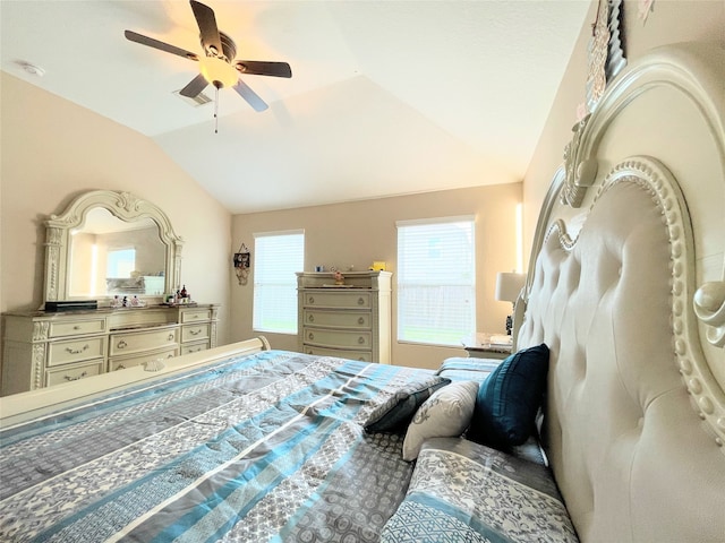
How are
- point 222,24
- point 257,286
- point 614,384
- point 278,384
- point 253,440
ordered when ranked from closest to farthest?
point 614,384, point 253,440, point 278,384, point 222,24, point 257,286

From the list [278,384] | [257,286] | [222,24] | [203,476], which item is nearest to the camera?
[203,476]

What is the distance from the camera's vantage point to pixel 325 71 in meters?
2.49

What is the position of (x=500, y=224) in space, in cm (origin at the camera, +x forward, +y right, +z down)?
(324, 151, -52)

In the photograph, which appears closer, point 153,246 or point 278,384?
point 278,384

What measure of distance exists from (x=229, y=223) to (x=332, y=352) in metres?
2.84

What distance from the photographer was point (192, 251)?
166 inches

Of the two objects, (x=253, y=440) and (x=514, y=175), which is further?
(x=514, y=175)

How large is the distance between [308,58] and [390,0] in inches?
40.7

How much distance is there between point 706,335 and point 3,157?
4422 millimetres

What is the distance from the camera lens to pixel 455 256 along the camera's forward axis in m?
3.46

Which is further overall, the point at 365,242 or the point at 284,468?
the point at 365,242

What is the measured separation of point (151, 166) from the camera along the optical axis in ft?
12.2

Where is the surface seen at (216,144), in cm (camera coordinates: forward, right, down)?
(356, -175, -154)

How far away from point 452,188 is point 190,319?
362 cm

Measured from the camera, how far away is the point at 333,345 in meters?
3.52

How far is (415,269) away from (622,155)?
9.43ft

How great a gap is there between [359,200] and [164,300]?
2840 millimetres

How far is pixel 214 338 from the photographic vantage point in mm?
4047

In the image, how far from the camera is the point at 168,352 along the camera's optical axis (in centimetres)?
348

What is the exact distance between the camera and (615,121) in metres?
0.83

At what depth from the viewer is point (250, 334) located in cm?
467

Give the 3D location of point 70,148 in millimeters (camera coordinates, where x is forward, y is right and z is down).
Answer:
(3021, -2984, -1257)
